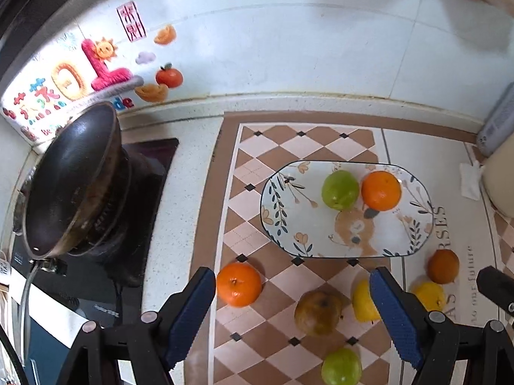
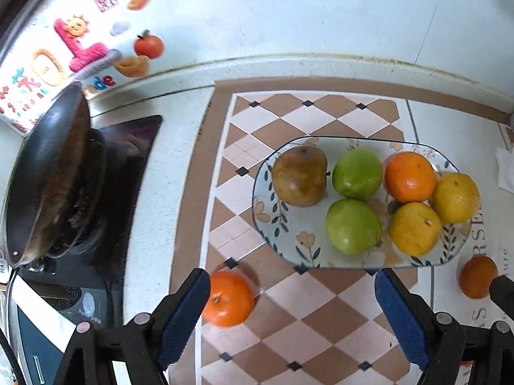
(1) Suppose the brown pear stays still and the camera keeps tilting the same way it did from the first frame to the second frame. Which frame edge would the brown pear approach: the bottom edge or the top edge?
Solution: The top edge.
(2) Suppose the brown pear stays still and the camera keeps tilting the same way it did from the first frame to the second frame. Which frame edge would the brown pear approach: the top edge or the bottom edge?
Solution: The top edge.
